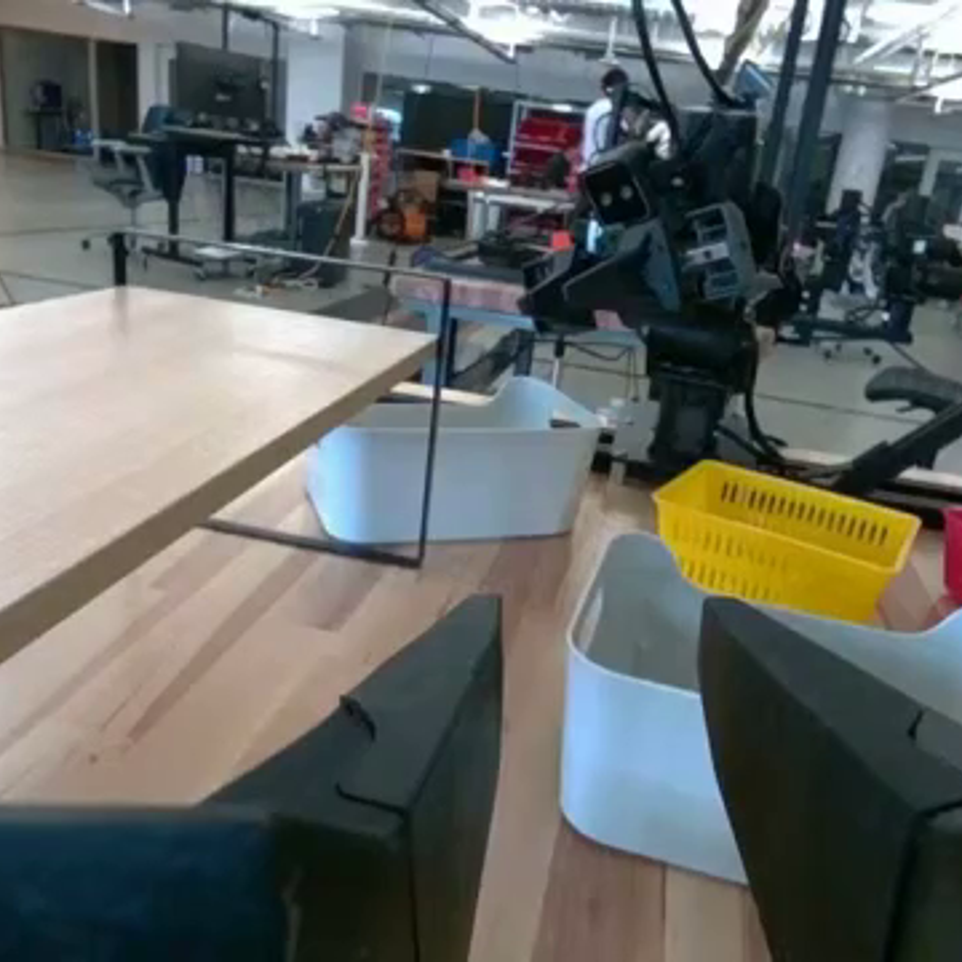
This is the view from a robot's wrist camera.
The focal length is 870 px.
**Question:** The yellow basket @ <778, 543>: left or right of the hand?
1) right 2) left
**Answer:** 1) right

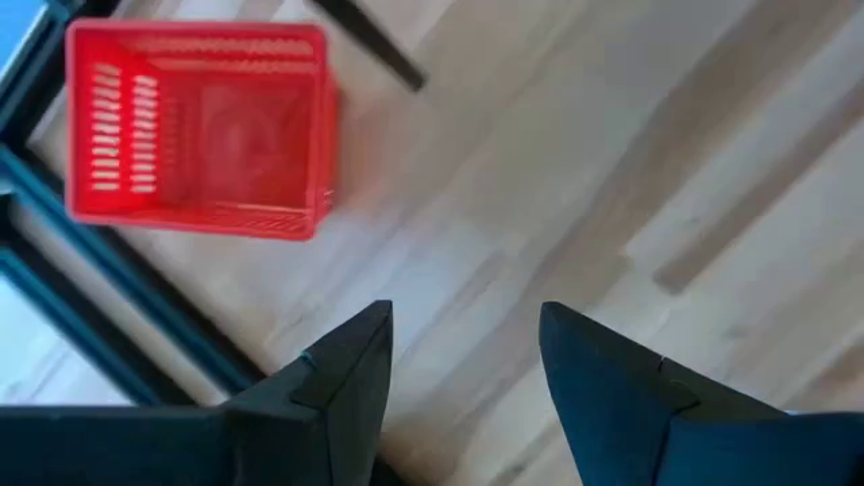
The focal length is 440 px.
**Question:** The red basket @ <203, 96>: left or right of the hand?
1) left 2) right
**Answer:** 1) left

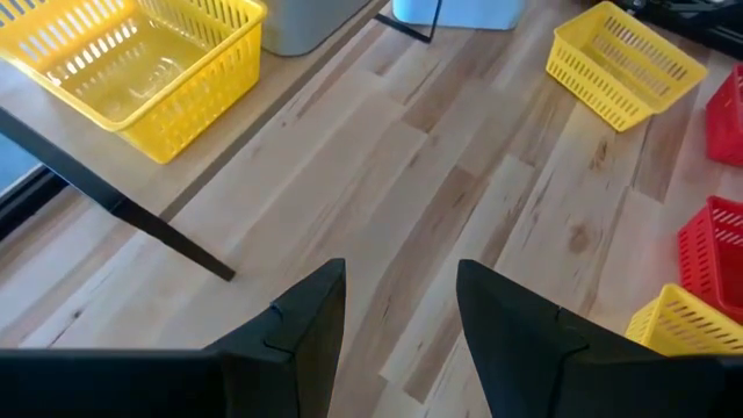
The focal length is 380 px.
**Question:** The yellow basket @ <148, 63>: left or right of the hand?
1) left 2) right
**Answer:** 1) left

